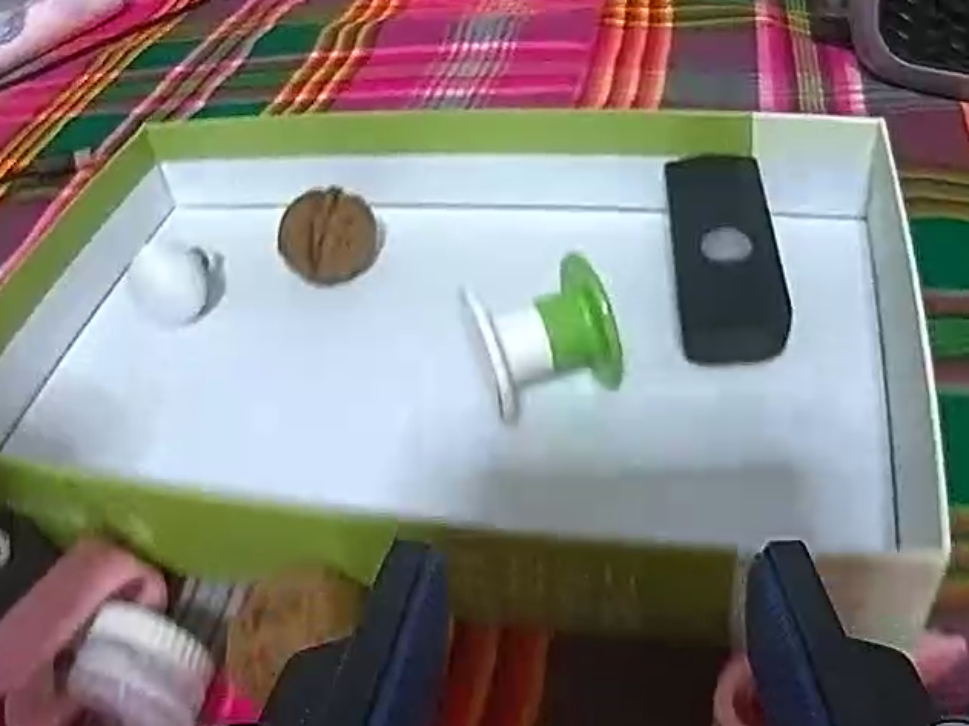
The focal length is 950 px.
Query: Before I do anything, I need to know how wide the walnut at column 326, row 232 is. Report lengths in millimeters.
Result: 30
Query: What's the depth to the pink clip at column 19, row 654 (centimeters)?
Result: 15.9
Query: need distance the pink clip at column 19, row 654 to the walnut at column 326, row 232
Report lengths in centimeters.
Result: 14.5
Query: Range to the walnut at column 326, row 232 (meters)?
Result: 0.262
